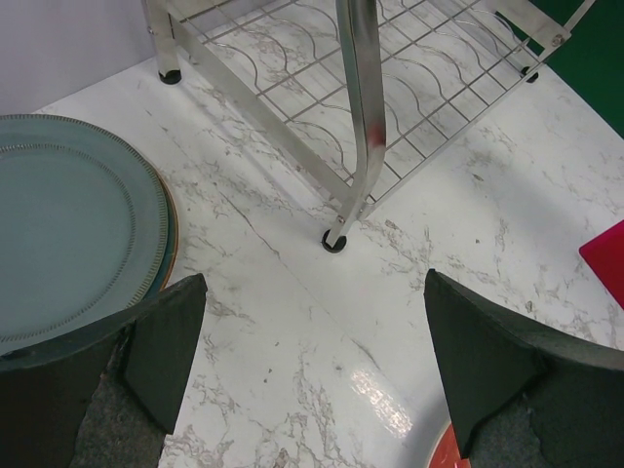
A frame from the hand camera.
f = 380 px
Right or left: which way to slide the gripper toward the rack leg at pixel <358, 26>? Answer: Right
Find: distance between gripper tips and the grey-blue plate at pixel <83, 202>. Answer: 27.0 cm
By how much should the gripper move forward to bring its tips level with the rack leg at pixel <358, 26>? Answer: 11.3 cm
